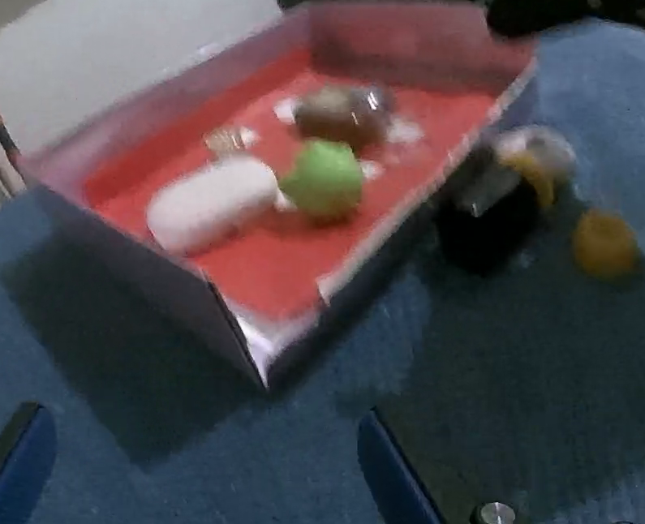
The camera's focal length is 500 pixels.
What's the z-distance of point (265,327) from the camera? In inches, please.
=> 8.8
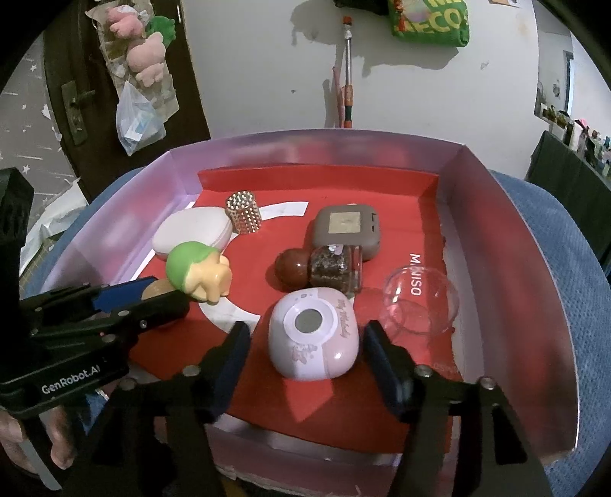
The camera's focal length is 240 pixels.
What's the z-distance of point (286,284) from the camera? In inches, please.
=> 5.9
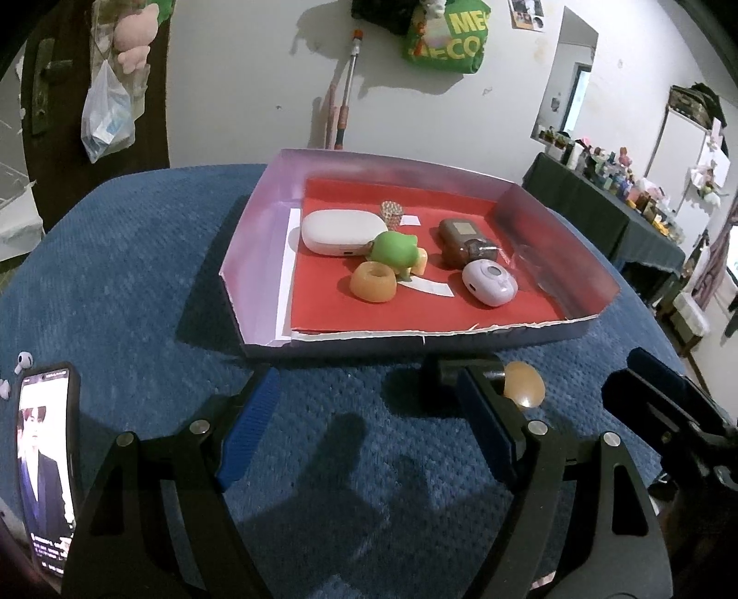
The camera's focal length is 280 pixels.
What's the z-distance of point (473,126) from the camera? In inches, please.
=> 43.4
